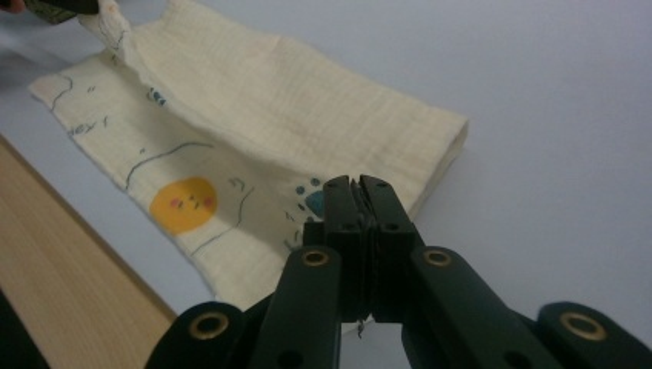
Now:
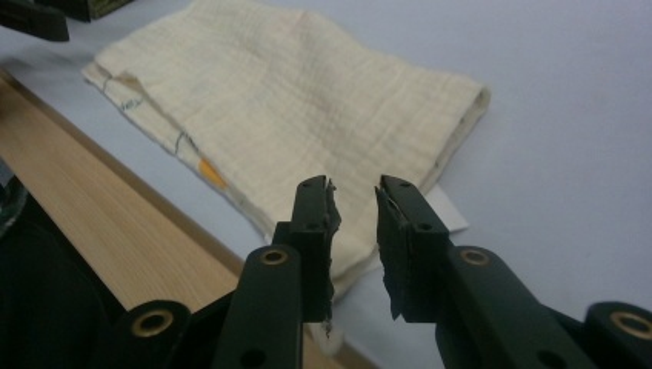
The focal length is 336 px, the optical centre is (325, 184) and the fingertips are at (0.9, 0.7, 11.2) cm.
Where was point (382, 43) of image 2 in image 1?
[362, 65]
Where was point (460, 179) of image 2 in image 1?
[438, 219]
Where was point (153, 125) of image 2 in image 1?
[103, 154]
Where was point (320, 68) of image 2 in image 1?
[296, 93]
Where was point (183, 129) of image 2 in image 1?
[137, 161]
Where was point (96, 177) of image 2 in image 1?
[37, 209]
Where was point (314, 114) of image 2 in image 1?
[288, 138]
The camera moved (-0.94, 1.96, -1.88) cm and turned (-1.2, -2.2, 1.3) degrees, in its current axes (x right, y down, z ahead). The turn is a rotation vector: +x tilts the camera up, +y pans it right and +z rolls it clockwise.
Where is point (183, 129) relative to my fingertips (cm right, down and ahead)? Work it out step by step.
In image 1: (137, 161)
Lens distortion: small
With the camera's turn undone = (137, 161) rotated by (1.2, 2.2, -1.3) degrees = (153, 159)
Disparity in x = 153 − 183 = -30 px
Pixels from centre = 153 − 325 = -172 px
Depth = (focal length × move right − pixels from centre × move ahead) ÷ disparity = (336 × (-0.94) − (-172) × (-1.88)) ÷ (-30) = (-315.84 − 323.36) ÷ (-30) = -639.2 ÷ (-30) = 21.3 cm
Right of the camera = (x − centre x) × depth ÷ focal length = (183 − 325) × 21.3 ÷ 336 = -9.0 cm
Down from the camera = (y − centre y) × depth ÷ focal length = (129 − 184) × 21.3 ÷ 336 = -3.5 cm
Offset = (right, down, depth) − fingertips = (-9.0, -3.5, 21.3) − (0.9, 0.7, 11.2) = (-9.9, -4.2, 10.1) cm
Is that point where the fingertips would close? no
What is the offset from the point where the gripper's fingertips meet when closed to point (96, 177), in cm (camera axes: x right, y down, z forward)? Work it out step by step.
In image 1: (37, 209)
Lens distortion: small
With the camera's turn undone = (37, 209) rotated by (1.2, 2.2, -1.3) degrees = (60, 207)
Disparity in x = 60 − 96 = -36 px
Pixels from centre = 60 − 325 = -265 px
Depth = (focal length × move right − pixels from centre × move ahead) ÷ disparity = (336 × (-0.94) − (-265) × (-1.88)) ÷ (-36) = (-315.84 − 498.2) ÷ (-36) = -814.04 ÷ (-36) = 22.6 cm
Right of the camera ≈ -15.6 cm
Down from the camera ≈ -0.4 cm
Offset = (right, down, depth) − fingertips = (-15.6, -0.4, 22.6) − (0.9, 0.7, 11.2) = (-16.5, -1.1, 11.4) cm
Is that point where the fingertips would close? no
